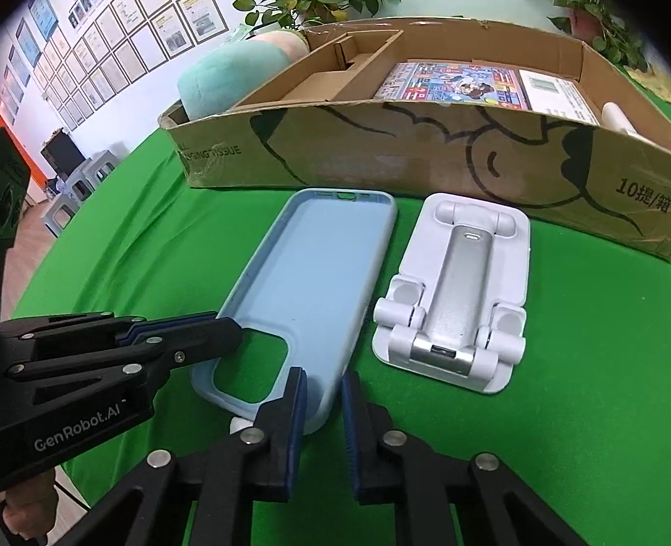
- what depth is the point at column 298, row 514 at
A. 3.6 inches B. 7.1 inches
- A
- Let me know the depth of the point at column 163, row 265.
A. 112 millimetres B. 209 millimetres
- B
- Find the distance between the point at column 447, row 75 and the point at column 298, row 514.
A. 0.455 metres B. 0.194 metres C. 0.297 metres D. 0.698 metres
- C
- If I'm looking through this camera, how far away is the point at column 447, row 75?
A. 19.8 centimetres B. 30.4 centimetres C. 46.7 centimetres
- A
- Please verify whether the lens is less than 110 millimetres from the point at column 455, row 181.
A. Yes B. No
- B
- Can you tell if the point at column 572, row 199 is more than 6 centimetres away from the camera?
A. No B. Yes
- B
